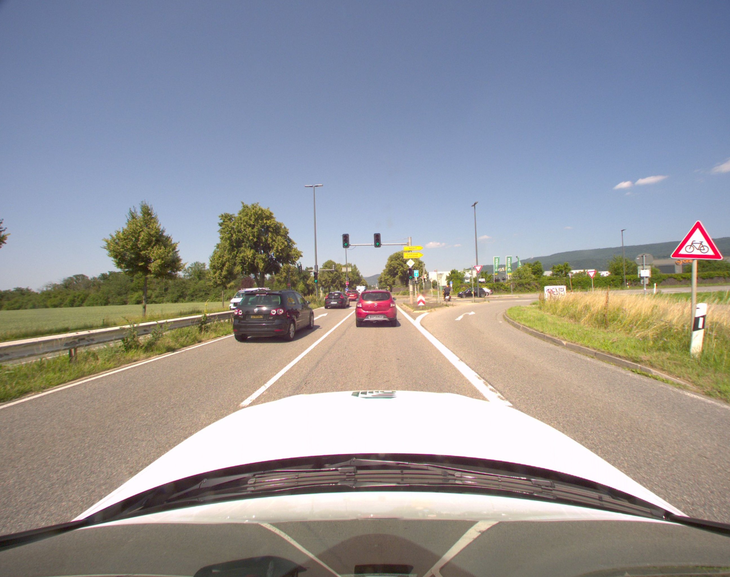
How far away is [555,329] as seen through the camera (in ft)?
27.1

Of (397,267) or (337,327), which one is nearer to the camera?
(337,327)

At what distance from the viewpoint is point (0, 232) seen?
14249mm

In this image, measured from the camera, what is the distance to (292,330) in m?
8.48

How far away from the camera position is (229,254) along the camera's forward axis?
125ft

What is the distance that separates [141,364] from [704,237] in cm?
1160

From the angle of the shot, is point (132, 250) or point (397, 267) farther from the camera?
point (397, 267)

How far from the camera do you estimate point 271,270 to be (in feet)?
167

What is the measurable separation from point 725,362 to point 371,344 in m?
6.59

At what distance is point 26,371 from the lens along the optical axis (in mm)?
4976

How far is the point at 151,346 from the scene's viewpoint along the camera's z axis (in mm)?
6725

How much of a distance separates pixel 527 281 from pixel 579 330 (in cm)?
4910

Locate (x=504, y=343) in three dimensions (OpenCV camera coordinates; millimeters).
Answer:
(3709, 1523, 7526)

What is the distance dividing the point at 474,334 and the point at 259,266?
132 feet

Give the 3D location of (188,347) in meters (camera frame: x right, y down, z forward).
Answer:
(-4.98, 1.65, 7.48)

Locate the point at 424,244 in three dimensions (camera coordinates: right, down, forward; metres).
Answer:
(5.25, -4.11, 26.68)

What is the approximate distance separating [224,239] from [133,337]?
4084 cm

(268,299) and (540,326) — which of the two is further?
(540,326)

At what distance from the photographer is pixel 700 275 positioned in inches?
1787

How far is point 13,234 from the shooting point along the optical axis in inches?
540

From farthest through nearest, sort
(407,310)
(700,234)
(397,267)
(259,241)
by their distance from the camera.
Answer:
(397,267)
(259,241)
(407,310)
(700,234)

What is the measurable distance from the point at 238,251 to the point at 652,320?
46.2m

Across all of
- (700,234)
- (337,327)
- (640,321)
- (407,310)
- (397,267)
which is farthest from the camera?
(397,267)
